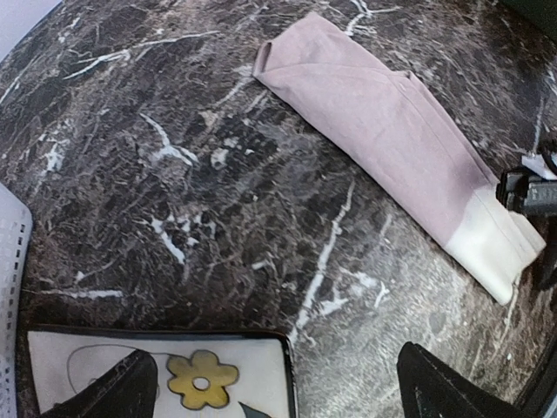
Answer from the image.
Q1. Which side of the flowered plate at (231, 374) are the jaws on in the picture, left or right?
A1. right

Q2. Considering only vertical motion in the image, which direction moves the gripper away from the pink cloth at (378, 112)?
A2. down

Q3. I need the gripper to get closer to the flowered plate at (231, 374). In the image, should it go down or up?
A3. down

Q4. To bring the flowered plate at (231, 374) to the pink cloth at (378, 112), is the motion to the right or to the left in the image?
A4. right

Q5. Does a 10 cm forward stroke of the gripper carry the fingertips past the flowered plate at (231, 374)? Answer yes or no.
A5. yes

